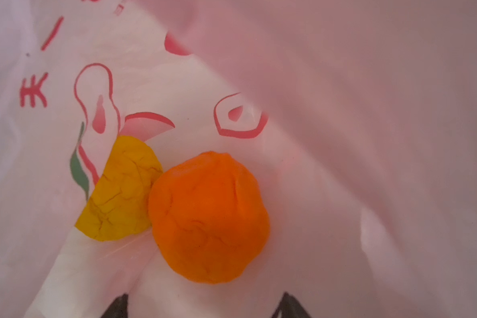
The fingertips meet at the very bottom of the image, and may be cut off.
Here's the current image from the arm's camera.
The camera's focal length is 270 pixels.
To center on the yellow fruit at (126, 188), the arm must translate left.
Along the gripper's pointing direction, the yellow fruit at (126, 188) lies ahead of the fingertips by 3.5 inches.
